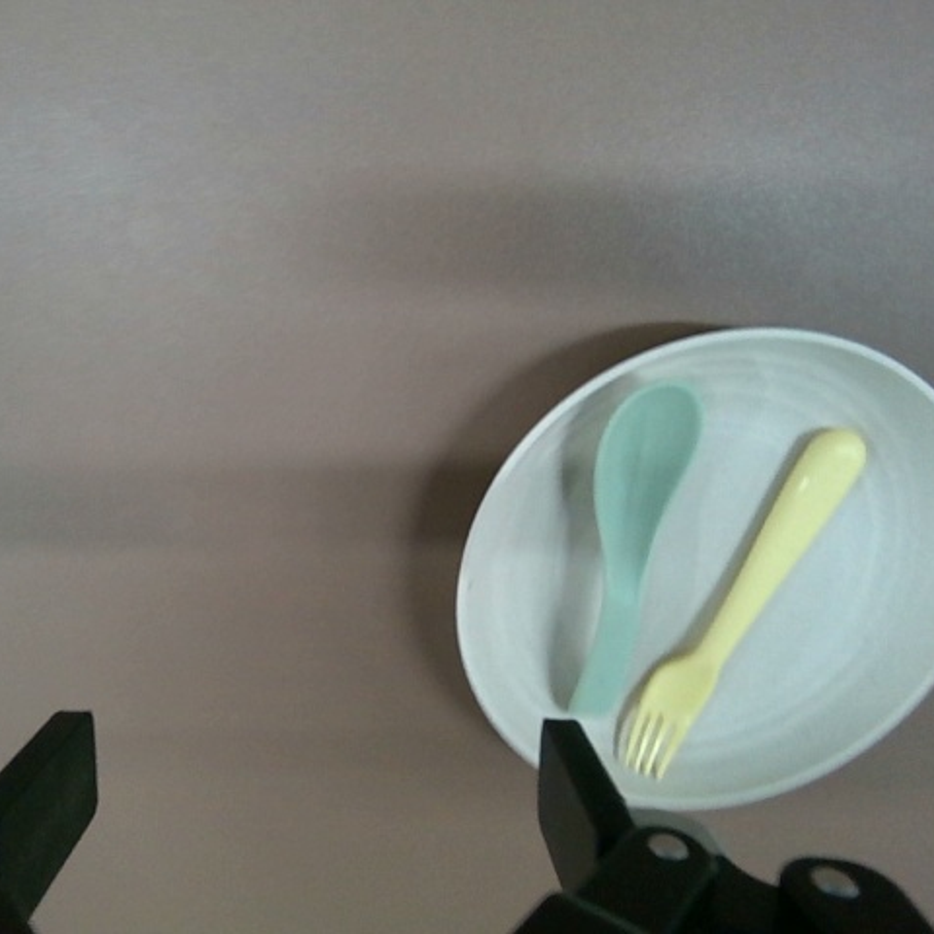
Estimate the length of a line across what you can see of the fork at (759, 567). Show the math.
Actual span ≈ 16.4 cm
Edge pixels: (629, 767), (849, 430)
Apparent span = sqrt((849 - 629)^2 + (767 - 430)^2) = 402 px
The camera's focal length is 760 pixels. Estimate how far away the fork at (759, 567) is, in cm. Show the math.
Depth = focal length * actual span / apparent span = 760 * 16.4 / 402 = 31.0 cm
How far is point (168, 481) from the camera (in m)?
0.290
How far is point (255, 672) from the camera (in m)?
0.319
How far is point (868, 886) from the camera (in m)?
0.094
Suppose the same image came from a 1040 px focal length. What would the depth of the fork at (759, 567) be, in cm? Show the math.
Depth = focal length * actual span / apparent span = 1040 * 16.4 / 402 = 42.4 cm
